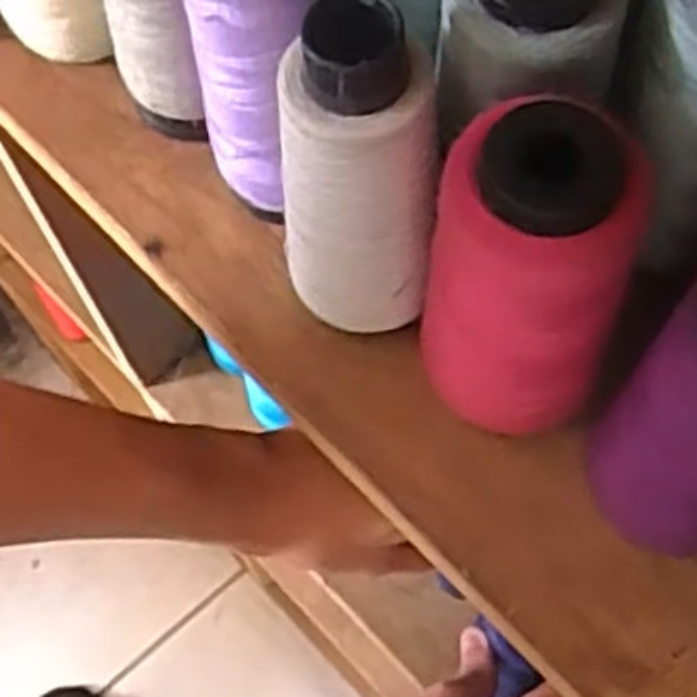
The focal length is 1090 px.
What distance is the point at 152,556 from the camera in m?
1.298

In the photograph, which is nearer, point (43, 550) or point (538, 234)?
point (538, 234)

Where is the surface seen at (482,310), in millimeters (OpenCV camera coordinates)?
(31, -9, 251)

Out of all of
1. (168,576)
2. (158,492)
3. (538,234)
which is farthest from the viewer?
(168,576)

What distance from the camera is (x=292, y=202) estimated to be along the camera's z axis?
27.9cm

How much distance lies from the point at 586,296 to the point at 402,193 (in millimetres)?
52

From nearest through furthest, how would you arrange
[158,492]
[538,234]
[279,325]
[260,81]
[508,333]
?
1. [538,234]
2. [508,333]
3. [260,81]
4. [279,325]
5. [158,492]

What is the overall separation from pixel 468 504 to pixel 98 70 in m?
0.195

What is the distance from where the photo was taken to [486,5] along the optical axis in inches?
9.66

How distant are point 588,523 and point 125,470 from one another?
0.173 meters

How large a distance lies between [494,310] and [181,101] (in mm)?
145

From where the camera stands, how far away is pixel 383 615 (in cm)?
62.7

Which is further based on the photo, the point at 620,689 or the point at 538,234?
the point at 620,689

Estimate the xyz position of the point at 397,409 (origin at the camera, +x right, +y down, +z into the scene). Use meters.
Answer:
(0.015, 0.018, 0.325)

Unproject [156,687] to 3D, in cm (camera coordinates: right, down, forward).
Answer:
(-21.4, 37.9, 125.4)

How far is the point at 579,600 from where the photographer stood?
0.301 metres

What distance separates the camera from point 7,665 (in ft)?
4.188

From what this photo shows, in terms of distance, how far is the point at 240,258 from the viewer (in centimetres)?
35.0

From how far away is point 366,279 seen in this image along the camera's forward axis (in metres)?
0.297

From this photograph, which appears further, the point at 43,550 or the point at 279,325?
the point at 43,550

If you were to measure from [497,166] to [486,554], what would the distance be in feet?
0.414

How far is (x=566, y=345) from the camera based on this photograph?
264 millimetres

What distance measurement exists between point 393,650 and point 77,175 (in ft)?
1.171
